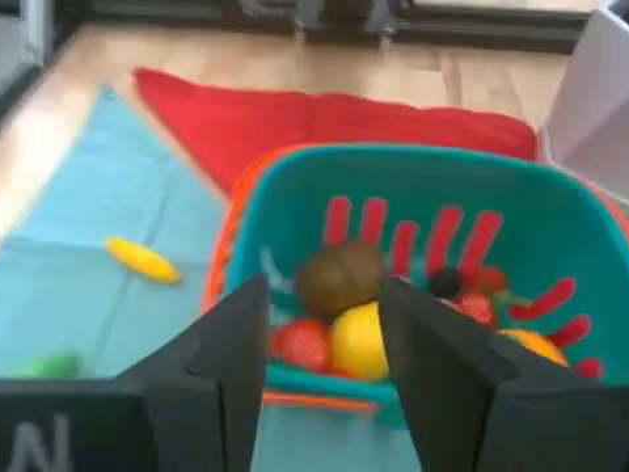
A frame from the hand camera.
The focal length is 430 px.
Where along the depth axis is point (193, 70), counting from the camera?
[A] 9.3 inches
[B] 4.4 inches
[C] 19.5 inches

[C]

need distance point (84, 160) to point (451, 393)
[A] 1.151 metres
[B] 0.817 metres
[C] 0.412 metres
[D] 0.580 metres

[C]

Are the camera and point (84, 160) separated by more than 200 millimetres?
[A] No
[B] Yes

[B]

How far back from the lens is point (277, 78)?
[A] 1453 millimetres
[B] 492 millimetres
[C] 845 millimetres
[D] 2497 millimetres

[B]

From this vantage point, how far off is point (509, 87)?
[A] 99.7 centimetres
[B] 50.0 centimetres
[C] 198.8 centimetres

[B]

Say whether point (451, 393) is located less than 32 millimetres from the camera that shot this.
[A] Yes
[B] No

[B]

